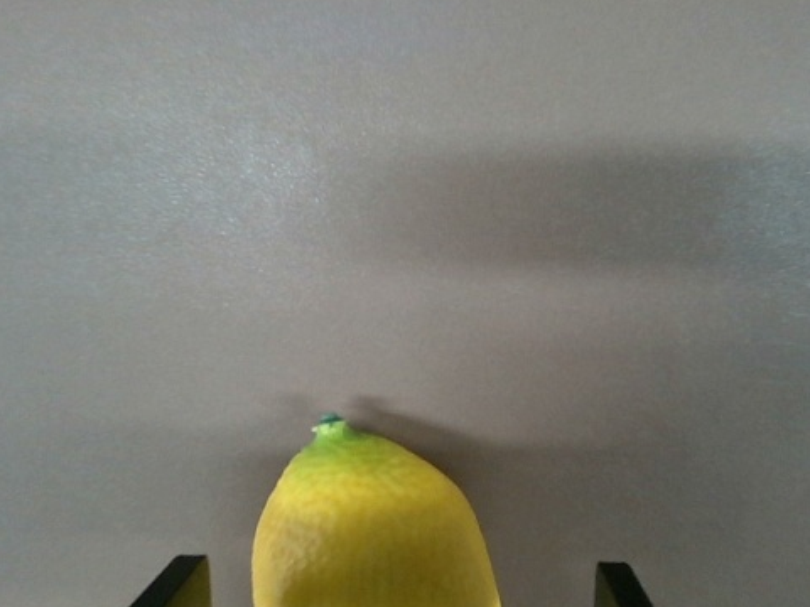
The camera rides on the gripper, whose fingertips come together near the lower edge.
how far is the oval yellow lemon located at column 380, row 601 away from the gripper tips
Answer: 0.018 meters
